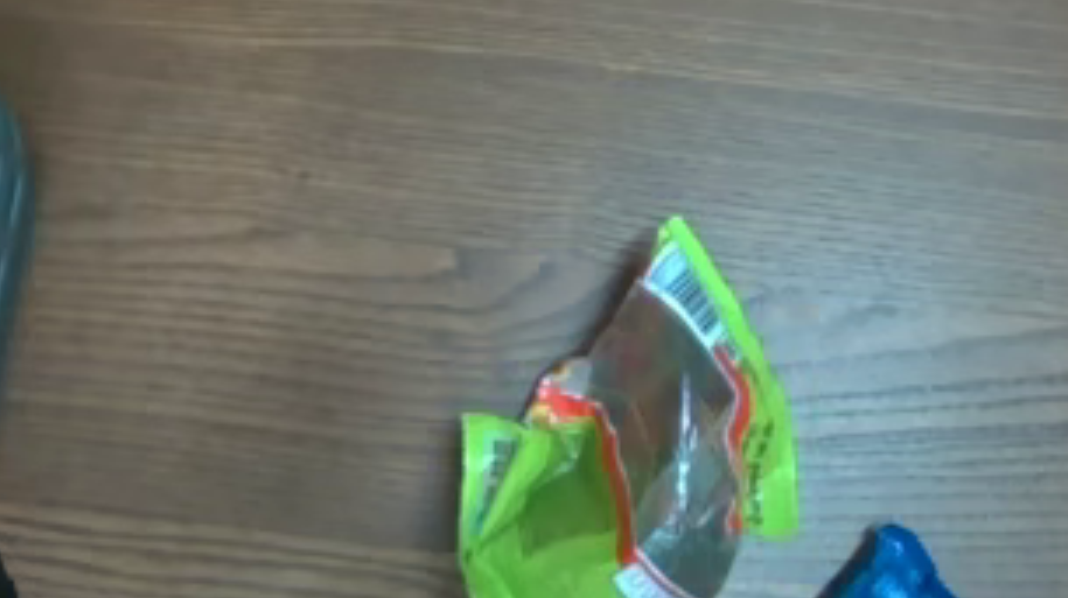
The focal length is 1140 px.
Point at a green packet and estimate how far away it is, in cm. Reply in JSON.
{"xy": [621, 484], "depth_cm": 40.5}
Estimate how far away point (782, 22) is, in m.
0.52
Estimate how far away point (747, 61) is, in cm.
51.0
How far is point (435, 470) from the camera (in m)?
0.46
